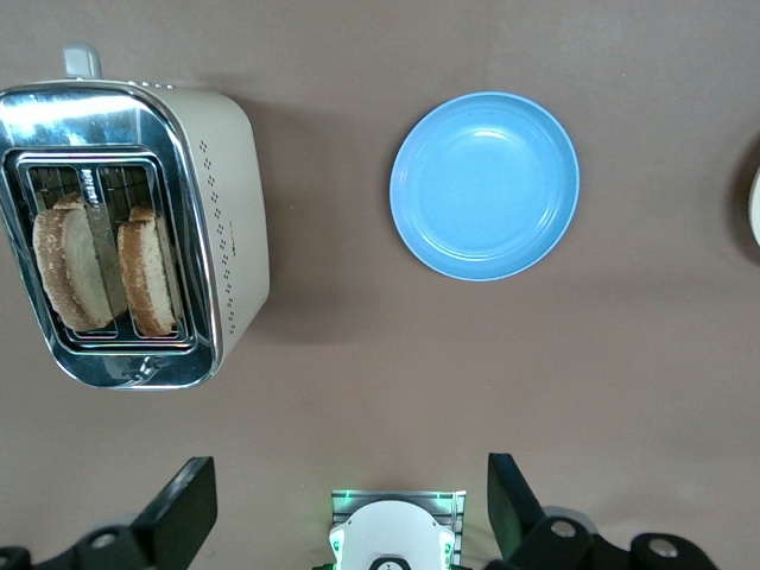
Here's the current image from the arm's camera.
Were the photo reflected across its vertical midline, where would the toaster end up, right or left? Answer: right
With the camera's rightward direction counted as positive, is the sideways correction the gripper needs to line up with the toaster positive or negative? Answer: negative
